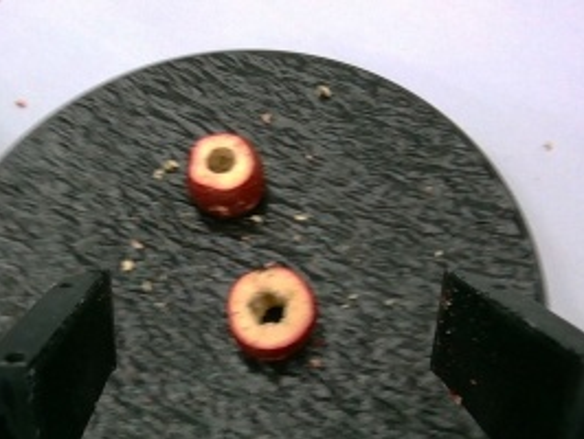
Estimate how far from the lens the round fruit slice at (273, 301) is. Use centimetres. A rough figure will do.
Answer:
15 cm.
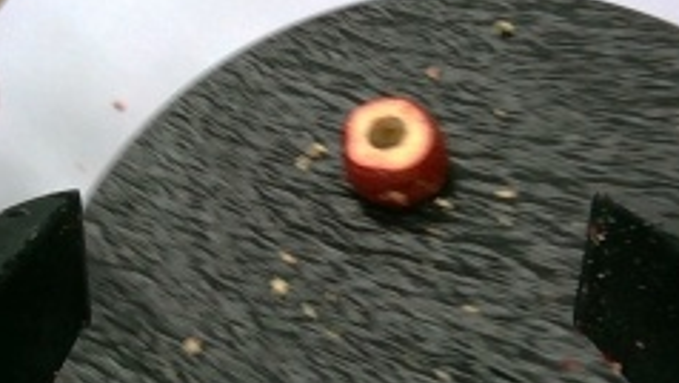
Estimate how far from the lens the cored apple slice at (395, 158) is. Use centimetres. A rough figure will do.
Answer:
17 cm.
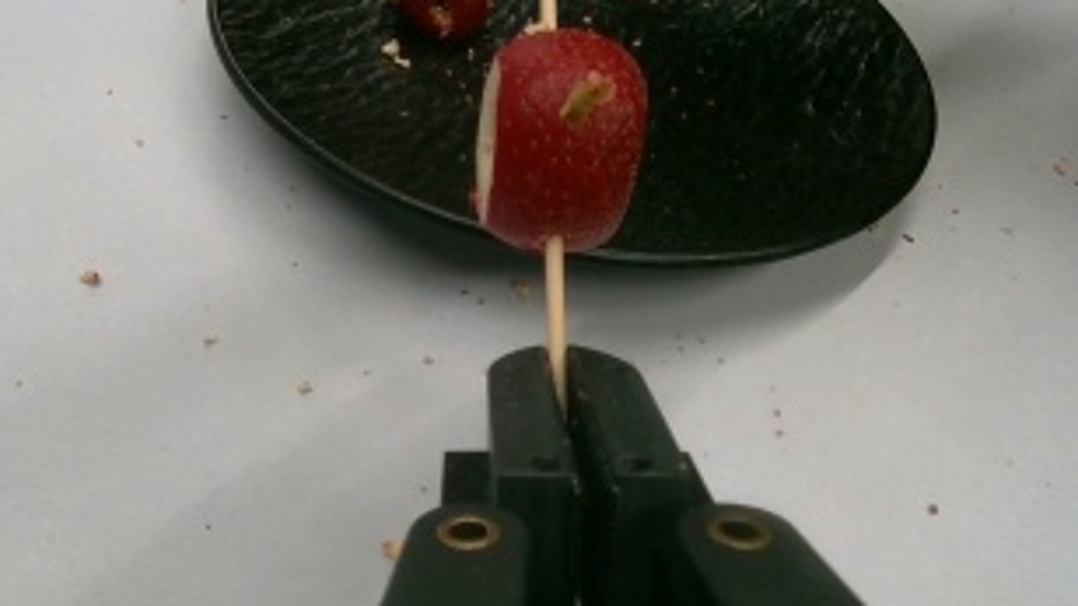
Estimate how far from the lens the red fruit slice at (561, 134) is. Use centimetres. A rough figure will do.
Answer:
9 cm.
